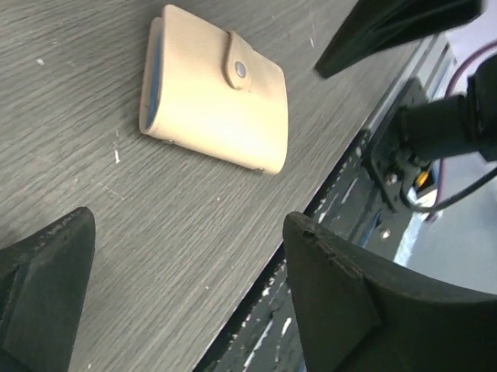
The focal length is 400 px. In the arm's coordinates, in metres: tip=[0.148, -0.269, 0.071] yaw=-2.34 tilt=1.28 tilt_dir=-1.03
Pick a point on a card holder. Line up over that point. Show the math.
Card holder: pixel (215, 108)
Where the gripper would land: (112, 237)
Gap right in the image ~ 0.043 m
Gap up in the image ~ 0.072 m
Image right, in the arm's axes = (cos(yaw), sin(yaw)) = (cos(-2.34), sin(-2.34)) = (-0.696, -0.718)
Image up, in the arm's axes = (-sin(yaw), cos(yaw)) = (0.718, -0.696)
Move = gap right * image right + gap up * image up = 0.043 * (-0.696, -0.718) + 0.072 * (0.718, -0.696) = (0.022, -0.081) m
Goal = tip + move = (0.148, -0.269) + (0.022, -0.081) = (0.170, -0.350) m
Distance to move = sqrt(0.022**2 + (-0.081)**2) = 0.084 m
Lined up before the move (within 0.02 m)? 0.084 >= 0.02, so no
